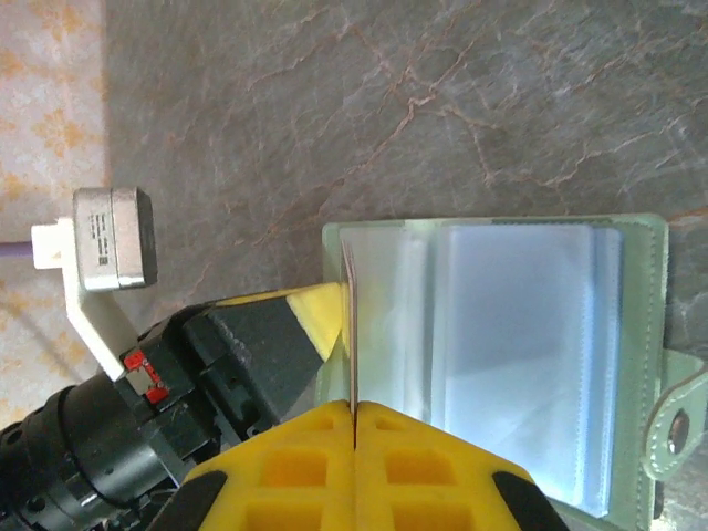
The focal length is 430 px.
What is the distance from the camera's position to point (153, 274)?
0.190 meters

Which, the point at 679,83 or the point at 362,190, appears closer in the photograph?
the point at 679,83

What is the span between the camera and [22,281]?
0.522m

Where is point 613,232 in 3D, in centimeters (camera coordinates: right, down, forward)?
(8.2, -0.9, 13.8)

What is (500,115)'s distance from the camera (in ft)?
0.554

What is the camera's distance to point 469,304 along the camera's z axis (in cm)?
17.1

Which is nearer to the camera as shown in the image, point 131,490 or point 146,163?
point 131,490

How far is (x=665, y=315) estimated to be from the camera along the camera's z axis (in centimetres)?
13.4

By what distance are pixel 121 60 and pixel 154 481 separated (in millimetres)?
456

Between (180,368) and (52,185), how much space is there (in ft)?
1.679

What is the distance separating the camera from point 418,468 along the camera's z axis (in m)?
0.072

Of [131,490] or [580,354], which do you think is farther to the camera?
[131,490]

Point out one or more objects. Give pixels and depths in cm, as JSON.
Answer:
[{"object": "credit card", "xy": [350, 321], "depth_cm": 21.2}]

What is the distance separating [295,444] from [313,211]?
0.188 m

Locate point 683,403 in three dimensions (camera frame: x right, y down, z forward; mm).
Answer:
(91, 39, 120)

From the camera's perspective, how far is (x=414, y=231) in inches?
7.68

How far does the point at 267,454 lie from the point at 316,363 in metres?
0.128

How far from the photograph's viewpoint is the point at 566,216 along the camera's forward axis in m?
0.152
